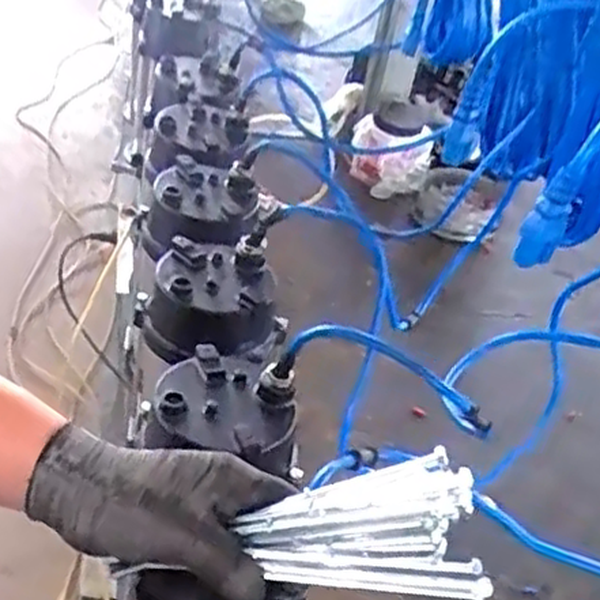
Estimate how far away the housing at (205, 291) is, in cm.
76.3
